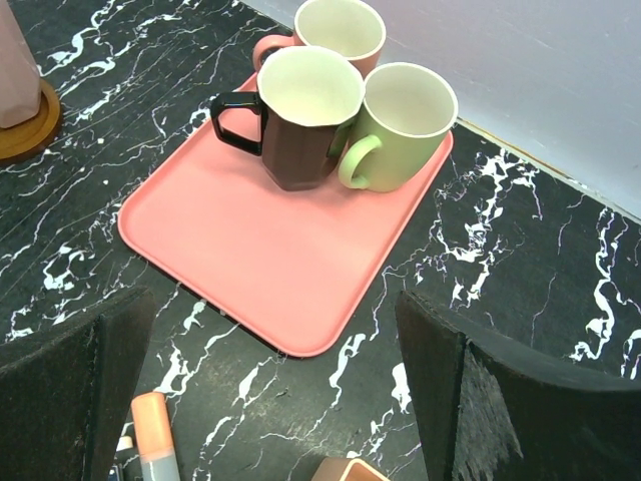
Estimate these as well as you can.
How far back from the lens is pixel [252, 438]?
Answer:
about 0.325 m
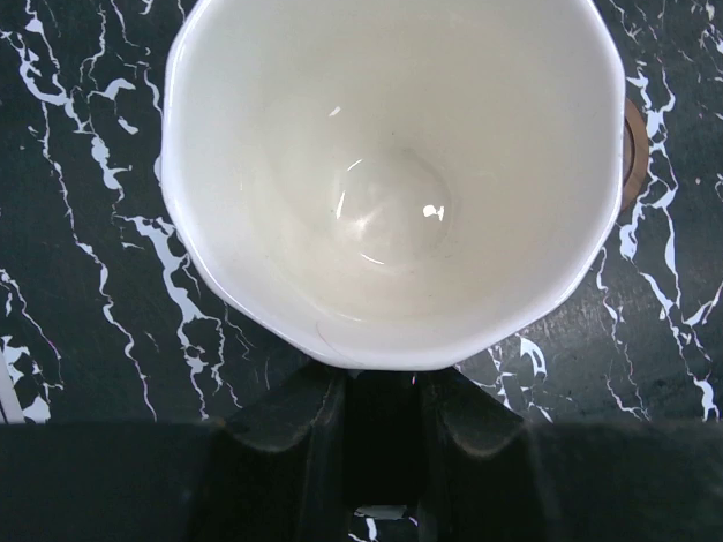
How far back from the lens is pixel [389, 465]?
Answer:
about 0.103 m
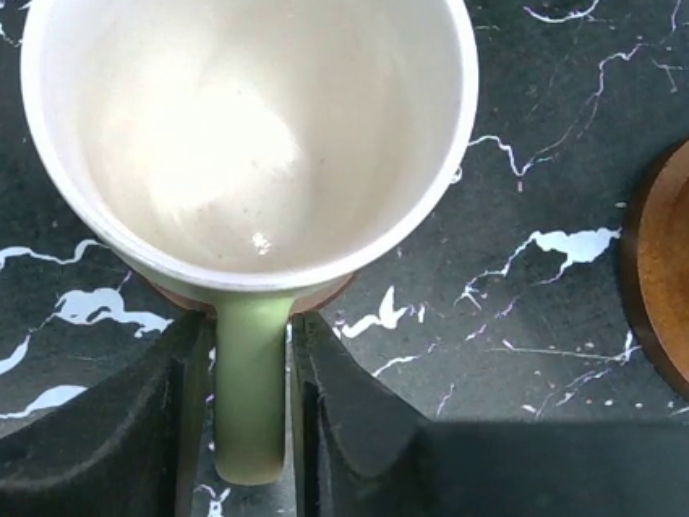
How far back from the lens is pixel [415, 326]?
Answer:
about 0.232 m
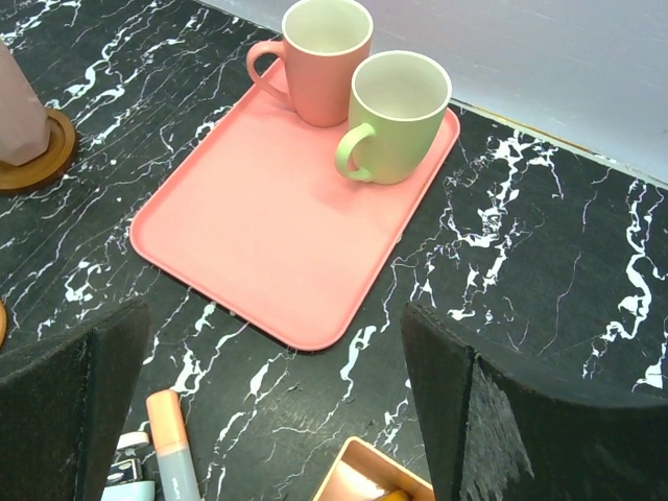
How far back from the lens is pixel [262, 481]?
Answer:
about 0.326 m
